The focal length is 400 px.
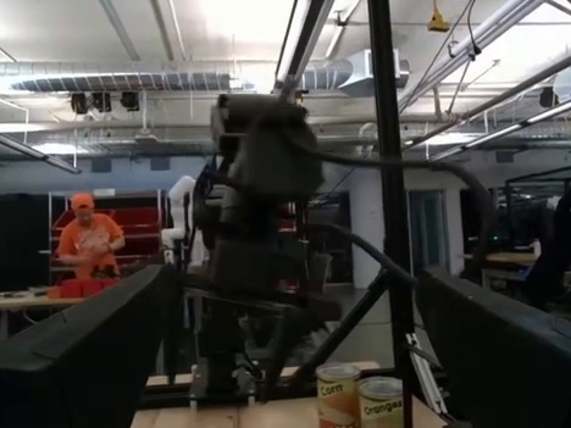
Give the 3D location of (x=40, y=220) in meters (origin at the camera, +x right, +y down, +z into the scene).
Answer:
(-2.566, 0.063, 3.991)

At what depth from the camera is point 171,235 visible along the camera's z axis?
9.264ft

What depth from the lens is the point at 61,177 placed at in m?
4.75

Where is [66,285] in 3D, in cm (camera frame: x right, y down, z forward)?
(-160.3, 52.6, 279.0)

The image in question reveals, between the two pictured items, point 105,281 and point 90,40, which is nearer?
point 105,281

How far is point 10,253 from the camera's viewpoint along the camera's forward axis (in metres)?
3.75

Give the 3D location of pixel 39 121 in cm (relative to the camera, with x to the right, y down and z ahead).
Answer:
(-278.7, -105.1, 432.3)

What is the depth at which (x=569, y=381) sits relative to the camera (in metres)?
0.07

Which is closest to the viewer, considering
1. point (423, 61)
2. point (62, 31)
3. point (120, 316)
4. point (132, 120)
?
point (120, 316)

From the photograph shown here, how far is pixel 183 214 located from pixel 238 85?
57.56 inches

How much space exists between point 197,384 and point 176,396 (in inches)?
1.72

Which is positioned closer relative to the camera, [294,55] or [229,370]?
[229,370]

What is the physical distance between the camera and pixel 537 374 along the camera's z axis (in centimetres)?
7.2

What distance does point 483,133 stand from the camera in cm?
503.6

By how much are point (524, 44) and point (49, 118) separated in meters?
4.91

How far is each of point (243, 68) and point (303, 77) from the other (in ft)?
1.88

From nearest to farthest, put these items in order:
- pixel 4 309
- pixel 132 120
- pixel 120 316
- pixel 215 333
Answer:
1. pixel 120 316
2. pixel 215 333
3. pixel 4 309
4. pixel 132 120

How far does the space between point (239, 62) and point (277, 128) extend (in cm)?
358.7

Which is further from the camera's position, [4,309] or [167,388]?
[4,309]

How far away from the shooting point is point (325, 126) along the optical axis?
16.626 feet

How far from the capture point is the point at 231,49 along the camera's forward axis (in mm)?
3510

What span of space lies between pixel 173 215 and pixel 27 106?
8.902 ft

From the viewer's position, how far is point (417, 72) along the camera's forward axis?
3.92 meters
